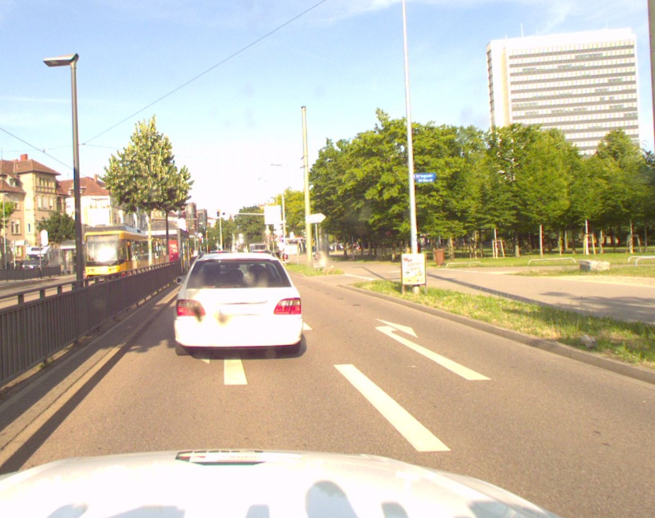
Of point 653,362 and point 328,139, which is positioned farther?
point 328,139

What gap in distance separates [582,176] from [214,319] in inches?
1724

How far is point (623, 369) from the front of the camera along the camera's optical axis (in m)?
6.99

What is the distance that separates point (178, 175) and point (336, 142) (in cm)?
2939

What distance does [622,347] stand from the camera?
7867mm

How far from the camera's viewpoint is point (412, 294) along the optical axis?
15.9 metres

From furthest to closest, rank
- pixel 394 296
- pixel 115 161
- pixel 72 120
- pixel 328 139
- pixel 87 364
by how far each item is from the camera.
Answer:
1. pixel 328 139
2. pixel 115 161
3. pixel 394 296
4. pixel 72 120
5. pixel 87 364

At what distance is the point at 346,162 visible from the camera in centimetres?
4420

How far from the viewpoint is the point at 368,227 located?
40.0 meters

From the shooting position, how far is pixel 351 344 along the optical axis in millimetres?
8583

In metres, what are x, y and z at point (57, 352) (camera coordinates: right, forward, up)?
(-3.64, 6.65, -1.26)

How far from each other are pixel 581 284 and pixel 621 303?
4.23 metres

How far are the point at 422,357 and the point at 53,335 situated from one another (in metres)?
4.88

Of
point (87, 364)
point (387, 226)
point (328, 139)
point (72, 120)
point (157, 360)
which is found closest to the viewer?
point (87, 364)

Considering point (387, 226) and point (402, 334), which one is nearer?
point (402, 334)

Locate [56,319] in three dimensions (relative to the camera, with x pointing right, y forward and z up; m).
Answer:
(-3.51, 6.40, -0.78)

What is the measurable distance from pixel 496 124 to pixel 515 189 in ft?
16.6

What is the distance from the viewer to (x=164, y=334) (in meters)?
9.35

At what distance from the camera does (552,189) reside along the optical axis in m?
38.0

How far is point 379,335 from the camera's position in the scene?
9457mm

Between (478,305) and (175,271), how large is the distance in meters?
14.9

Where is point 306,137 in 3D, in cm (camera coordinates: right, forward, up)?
(-174, 3836, 849)

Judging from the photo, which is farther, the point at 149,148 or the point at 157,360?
the point at 149,148
